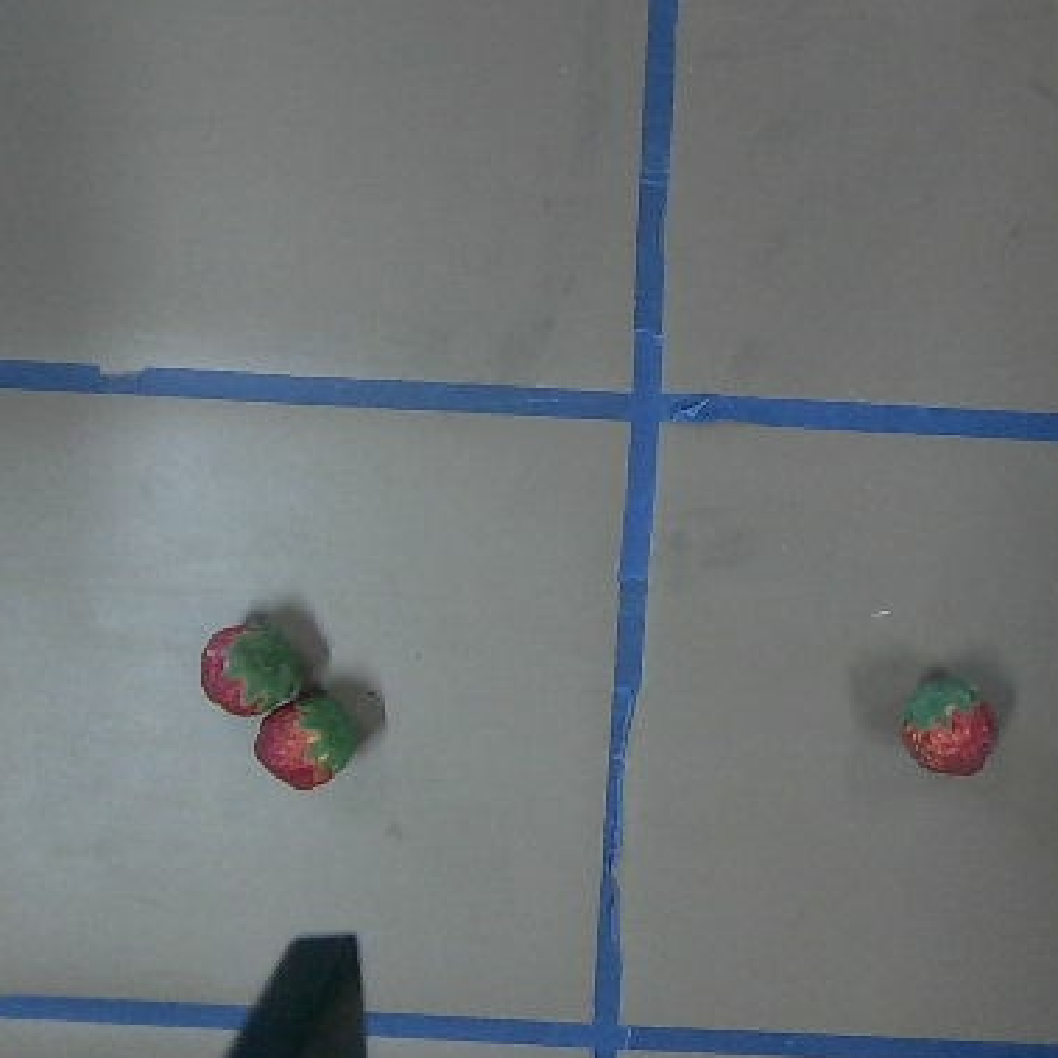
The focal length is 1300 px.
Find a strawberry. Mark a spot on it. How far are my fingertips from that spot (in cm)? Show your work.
Where the fingertips would meet: at (749, 959), depth ≈ 16.0 cm
Strawberry: at (947, 724), depth ≈ 44.1 cm
Forward = object depth − fingertip depth = 44.1 − 16.0 = 28.1 cm
Right of the fingertips ≈ 8.9 cm
Down from the fingertips ≈ 2.1 cm
Distance = √(forward² + right² + down²) = √(28.1² + 8.9² + 2.1²) = 29.6 cm
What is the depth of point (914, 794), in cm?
47.5
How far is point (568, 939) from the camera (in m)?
0.483
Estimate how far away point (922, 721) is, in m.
0.445
